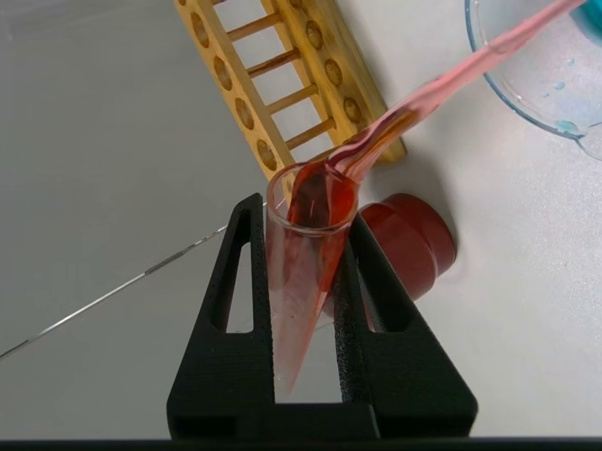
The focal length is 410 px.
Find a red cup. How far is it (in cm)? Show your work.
Location: (408, 227)
Edges: (390, 196), (437, 276)
Apparent span = sqrt((437 - 390)**2 + (276 - 196)**2) = 93 px
Physical span ~ 6.5 cm
Distance = focal length * physical span / apparent span = 410 * 6.5 / 93 = 28.7 cm
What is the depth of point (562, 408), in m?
0.28
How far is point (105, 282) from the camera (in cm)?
42.5
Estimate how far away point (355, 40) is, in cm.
26.6
